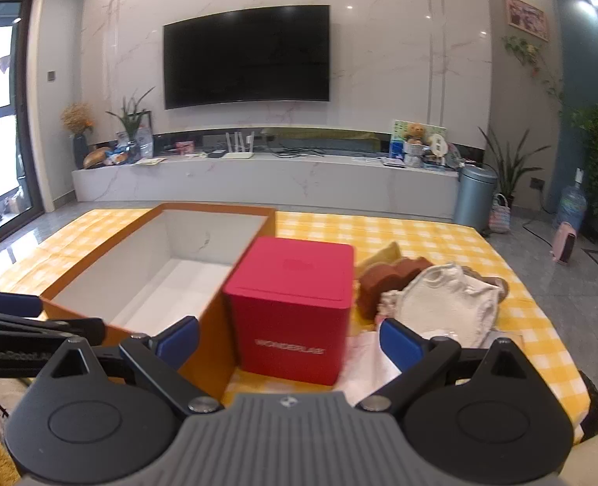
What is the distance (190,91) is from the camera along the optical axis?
1.669 meters

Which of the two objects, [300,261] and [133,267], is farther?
[133,267]

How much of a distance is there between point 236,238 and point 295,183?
1344 mm

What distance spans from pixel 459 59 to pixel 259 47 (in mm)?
1282

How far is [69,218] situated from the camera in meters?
1.692

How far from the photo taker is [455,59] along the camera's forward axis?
4.617ft

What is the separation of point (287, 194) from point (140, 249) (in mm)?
1412

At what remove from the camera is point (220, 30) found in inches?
57.05

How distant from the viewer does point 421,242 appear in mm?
559

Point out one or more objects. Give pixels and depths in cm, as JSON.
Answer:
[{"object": "white cloth bag", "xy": [448, 303], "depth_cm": 32.6}, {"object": "red WONDERLAB cube box", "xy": [295, 300], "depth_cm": 23.7}, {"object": "yellow checked cloth", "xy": [432, 237], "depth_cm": 57.8}]

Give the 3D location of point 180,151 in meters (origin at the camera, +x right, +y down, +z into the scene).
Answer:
(-0.875, -0.680, 1.967)

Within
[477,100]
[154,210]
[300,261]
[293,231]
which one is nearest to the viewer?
[300,261]

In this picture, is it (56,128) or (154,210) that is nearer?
(154,210)

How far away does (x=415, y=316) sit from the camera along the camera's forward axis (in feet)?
1.026

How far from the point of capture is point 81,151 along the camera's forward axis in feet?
6.150

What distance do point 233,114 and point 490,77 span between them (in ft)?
5.848

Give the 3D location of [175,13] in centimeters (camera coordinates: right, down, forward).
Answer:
(-86.5, -164.8, 144.9)

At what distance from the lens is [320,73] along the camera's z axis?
153.5 centimetres
